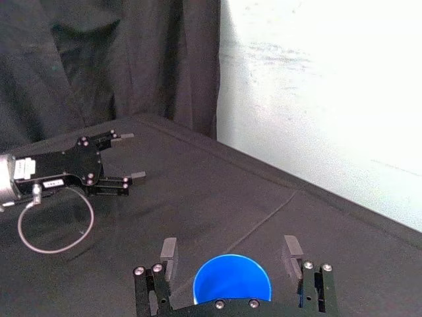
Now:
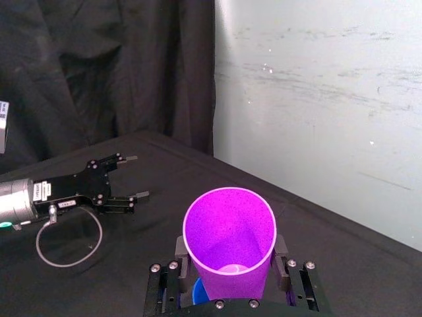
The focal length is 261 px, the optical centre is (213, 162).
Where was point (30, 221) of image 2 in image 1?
[13, 202]
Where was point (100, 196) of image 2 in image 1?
[91, 175]
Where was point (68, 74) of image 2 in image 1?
[61, 49]
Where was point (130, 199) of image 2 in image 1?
[125, 180]
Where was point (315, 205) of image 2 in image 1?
[327, 192]
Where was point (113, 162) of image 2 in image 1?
[107, 140]
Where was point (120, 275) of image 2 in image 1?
[113, 263]
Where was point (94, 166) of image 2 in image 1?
[85, 143]
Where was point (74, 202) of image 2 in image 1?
[61, 182]
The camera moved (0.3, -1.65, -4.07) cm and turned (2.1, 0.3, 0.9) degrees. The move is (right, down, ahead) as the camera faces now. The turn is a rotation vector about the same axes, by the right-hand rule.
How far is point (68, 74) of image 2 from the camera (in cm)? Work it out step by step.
In image 1: (61, 49)
Lens distortion: small
Without the rotation = (61, 49) rotated by (-2.1, -0.3, -0.9) degrees = (60, 62)
Disparity in y = 62 - 74 = -12 px
Pixels from centre = 62 - 162 = -100 px
Depth = (focal length * move down - pixels from centre * move ahead) / disparity = (261 * (-1.65) - (-100) * (-4.07)) / (-12) = (-430.65 - 407) / (-12) = -837.65 / (-12) = 69.8 cm
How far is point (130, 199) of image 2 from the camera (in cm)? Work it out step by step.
In image 1: (125, 180)
Lens distortion: small
Without the rotation = (125, 180) rotated by (-2.1, -0.3, -0.9) degrees = (124, 191)
Disparity in y = 191 - 199 = -8 px, too small to triangulate
Depth by eye: about 37.0 cm
